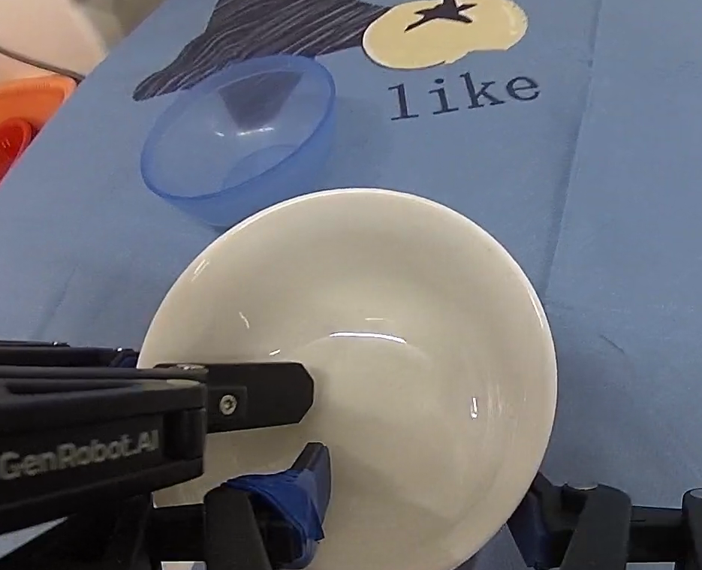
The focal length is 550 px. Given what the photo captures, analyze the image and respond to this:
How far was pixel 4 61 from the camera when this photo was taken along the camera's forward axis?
0.64 m

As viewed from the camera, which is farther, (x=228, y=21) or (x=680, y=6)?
(x=228, y=21)

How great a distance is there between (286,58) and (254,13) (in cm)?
17.3

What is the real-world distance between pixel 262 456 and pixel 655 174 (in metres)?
0.21

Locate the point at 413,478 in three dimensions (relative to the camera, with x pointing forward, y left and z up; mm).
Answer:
(137, -15, -49)

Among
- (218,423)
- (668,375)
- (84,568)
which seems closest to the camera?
(84,568)

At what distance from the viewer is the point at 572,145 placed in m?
0.25

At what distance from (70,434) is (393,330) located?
0.322ft

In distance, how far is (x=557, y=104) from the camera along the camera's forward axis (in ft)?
0.88

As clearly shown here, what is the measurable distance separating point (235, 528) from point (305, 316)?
84 millimetres

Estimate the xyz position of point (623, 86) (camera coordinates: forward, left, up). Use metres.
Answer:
(0.266, -0.144, 0.111)

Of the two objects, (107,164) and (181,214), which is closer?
(181,214)

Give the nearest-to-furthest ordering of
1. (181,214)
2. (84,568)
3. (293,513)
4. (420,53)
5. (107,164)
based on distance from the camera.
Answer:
(84,568), (293,513), (181,214), (420,53), (107,164)

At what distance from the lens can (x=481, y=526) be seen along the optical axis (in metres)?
0.10

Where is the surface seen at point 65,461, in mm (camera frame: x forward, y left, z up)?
(72, 43, -25)

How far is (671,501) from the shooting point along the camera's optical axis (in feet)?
0.51

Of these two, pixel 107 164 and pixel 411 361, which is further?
pixel 107 164

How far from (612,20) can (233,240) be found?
29.5 centimetres

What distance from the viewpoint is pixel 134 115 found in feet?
1.22

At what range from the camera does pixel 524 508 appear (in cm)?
9.9

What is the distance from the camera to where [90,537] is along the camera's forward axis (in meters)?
0.07

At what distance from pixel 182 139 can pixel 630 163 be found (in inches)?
8.90

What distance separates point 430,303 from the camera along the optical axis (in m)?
0.15
